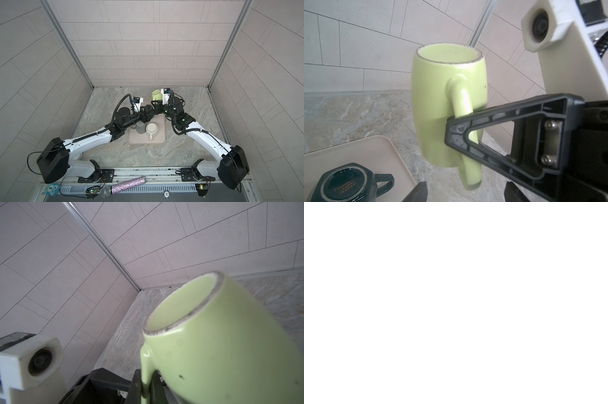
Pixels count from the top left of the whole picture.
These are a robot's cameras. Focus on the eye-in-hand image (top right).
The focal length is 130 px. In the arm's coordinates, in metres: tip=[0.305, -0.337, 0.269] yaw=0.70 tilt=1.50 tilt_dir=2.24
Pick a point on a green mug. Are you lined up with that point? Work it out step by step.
Green mug: at (447, 111)
Spot straight below the gripper: (467, 185)
Error right in the picture ≈ -0.033 m
Error up in the picture ≈ 0.026 m
Picture right, in the arm's axes = (cos(yaw), sin(yaw)) = (cos(0.70), sin(0.70)) = (0.765, 0.644)
Picture up, in the arm's axes = (-sin(yaw), cos(yaw)) = (-0.644, 0.765)
Move = error right × picture right + error up × picture up = -0.033 × (0.765, 0.644) + 0.026 × (-0.644, 0.765) = (-0.042, -0.001) m
Goal = tip + move = (0.305, -0.337) + (-0.042, -0.001) = (0.263, -0.338) m
Length of the move = √((-0.042)² + (-0.001)²) = 0.042 m
Lined up (within 0.02 m)? 0.042 ≥ 0.02, so no
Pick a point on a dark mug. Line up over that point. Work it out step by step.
Dark mug: at (343, 191)
Spot straight below the gripper: (467, 185)
Error right in the picture ≈ -0.108 m
Error up in the picture ≈ 0.038 m (measured in the arm's xy plane; from this camera angle, the point appears below the landing spot)
Picture right, in the arm's axes = (cos(yaw), sin(yaw)) = (cos(0.70), sin(0.70)) = (0.765, 0.644)
Picture up, in the arm's axes = (-sin(yaw), cos(yaw)) = (-0.644, 0.765)
Move = error right × picture right + error up × picture up = -0.108 × (0.765, 0.644) + 0.038 × (-0.644, 0.765) = (-0.107, -0.040) m
Goal = tip + move = (0.305, -0.337) + (-0.107, -0.040) = (0.198, -0.377) m
Length of the move = √((-0.107)² + (-0.040)²) = 0.114 m
Lined up before moving (within 0.02 m)? 0.114 ≥ 0.02, so no
